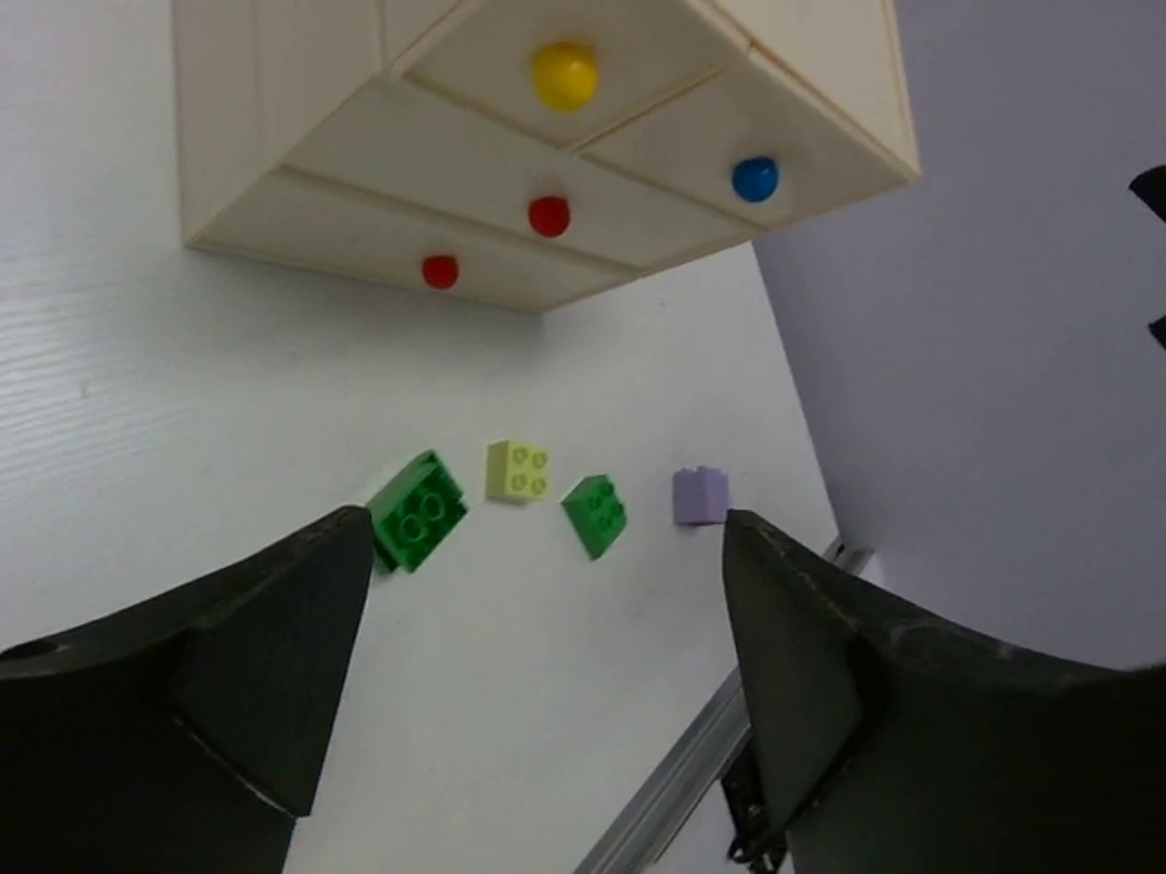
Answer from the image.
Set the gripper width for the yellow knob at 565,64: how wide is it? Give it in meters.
0.018m
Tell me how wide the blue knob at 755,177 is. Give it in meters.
0.018m
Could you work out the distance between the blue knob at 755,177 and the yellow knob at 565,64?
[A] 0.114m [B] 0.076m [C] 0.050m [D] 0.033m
[A] 0.114m
